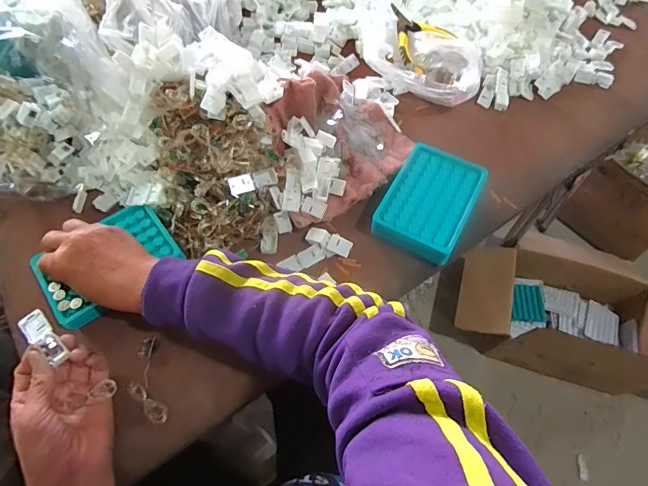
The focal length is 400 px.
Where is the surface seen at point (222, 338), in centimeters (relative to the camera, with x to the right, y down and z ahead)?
(-8.4, 7.9, 33.4)

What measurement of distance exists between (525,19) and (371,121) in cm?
38.1

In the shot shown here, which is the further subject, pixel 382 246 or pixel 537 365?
pixel 537 365

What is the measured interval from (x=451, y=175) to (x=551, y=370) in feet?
2.658

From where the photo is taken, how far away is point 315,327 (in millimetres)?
311

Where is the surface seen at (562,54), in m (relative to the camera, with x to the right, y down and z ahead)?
(0.398, -0.314, 0.660)

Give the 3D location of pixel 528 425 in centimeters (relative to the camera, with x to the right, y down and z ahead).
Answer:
(56.5, 50.2, 109.3)

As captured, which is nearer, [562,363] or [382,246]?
[382,246]

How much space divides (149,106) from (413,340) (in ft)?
1.349

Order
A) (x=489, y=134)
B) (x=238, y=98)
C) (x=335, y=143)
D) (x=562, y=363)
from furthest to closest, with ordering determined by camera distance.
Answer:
(x=562, y=363)
(x=489, y=134)
(x=335, y=143)
(x=238, y=98)

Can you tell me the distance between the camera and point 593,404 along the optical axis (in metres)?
1.084

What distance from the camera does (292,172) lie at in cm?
47.8

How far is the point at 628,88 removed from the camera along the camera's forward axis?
65.0 cm

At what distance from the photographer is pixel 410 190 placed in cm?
48.1

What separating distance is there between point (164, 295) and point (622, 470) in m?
1.246

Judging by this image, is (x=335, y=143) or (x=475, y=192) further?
(x=335, y=143)

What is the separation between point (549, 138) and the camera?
1.917ft

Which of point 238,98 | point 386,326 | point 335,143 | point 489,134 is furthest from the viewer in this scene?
point 489,134

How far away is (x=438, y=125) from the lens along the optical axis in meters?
0.598

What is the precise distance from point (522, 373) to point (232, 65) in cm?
111.9

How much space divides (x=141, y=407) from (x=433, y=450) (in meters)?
0.301

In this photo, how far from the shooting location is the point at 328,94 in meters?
0.559

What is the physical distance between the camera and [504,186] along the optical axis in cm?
53.7
